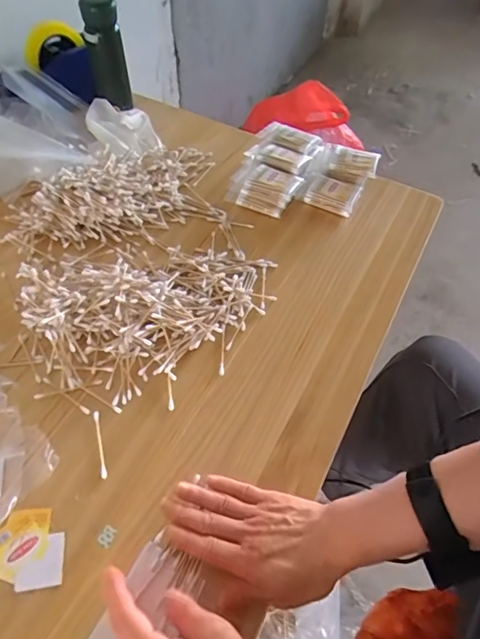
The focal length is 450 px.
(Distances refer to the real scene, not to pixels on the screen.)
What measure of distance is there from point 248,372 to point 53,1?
98.5 cm

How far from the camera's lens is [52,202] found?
0.662 meters

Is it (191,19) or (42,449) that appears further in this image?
(191,19)

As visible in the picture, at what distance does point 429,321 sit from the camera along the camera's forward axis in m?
1.311

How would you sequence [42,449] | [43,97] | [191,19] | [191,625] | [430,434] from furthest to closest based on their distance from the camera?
[191,19], [43,97], [430,434], [42,449], [191,625]

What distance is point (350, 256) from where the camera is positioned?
70.4 centimetres

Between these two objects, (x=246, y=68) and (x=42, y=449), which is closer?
(x=42, y=449)

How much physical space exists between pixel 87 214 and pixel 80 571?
0.457 metres

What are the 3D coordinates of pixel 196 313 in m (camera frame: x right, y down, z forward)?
(-0.057, -0.008, 0.602)

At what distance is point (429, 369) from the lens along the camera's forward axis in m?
0.606

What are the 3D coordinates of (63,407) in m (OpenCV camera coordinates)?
(-0.203, 0.101, 0.530)

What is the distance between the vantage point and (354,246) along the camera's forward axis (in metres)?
0.721

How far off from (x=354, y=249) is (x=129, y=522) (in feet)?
1.633

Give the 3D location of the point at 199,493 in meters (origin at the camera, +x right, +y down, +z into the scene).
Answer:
(-0.040, 0.171, 0.453)

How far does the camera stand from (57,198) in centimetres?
67.2

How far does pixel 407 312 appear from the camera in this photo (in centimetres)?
131.4

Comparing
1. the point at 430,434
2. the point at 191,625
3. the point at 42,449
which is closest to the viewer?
the point at 191,625

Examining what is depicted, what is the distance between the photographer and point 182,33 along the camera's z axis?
1.259m

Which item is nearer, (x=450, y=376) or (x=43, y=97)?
(x=450, y=376)

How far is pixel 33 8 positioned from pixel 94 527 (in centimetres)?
108.2

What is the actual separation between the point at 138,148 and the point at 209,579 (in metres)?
0.682

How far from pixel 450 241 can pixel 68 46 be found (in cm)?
118.5

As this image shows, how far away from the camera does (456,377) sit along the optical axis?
0.594 metres
